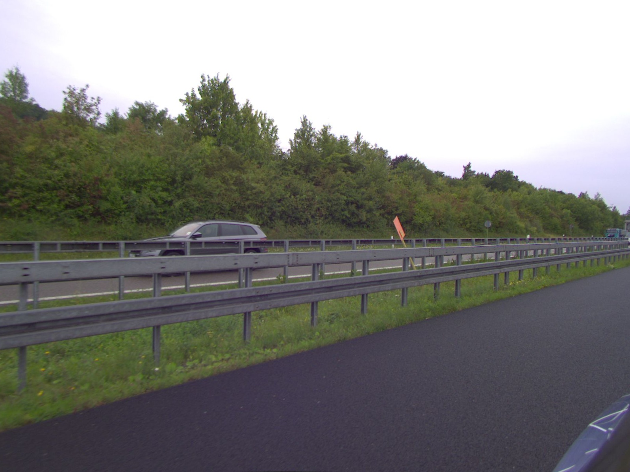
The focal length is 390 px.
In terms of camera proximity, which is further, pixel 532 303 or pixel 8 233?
pixel 8 233

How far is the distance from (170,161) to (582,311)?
21459 millimetres

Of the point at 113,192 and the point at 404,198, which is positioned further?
the point at 404,198

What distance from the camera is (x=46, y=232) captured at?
1717 cm

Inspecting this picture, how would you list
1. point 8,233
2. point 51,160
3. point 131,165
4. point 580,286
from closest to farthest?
point 580,286 → point 8,233 → point 51,160 → point 131,165

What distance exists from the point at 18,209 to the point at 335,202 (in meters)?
20.9

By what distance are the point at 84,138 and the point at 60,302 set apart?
57.5ft

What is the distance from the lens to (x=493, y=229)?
2110 inches

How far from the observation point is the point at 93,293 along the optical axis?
7843mm

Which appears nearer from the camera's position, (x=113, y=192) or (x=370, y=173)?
(x=113, y=192)

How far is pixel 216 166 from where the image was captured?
25.5 m

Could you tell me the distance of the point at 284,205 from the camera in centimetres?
2825

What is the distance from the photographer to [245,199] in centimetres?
2602

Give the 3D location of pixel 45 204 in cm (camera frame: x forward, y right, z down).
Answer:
(1801, -1303, -145)

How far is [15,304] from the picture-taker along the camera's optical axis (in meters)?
5.84

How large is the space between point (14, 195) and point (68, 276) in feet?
57.0

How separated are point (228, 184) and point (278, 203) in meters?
3.64

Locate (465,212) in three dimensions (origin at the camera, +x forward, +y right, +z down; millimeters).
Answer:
(48108, 17902, -2694)

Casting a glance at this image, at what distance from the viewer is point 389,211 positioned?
128 ft

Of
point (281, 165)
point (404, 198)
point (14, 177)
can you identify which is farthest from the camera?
point (404, 198)

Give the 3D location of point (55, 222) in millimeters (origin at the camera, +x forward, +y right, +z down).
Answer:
(17847, -12393, -626)

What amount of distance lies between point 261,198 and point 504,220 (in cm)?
4114

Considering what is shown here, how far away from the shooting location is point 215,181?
2414cm
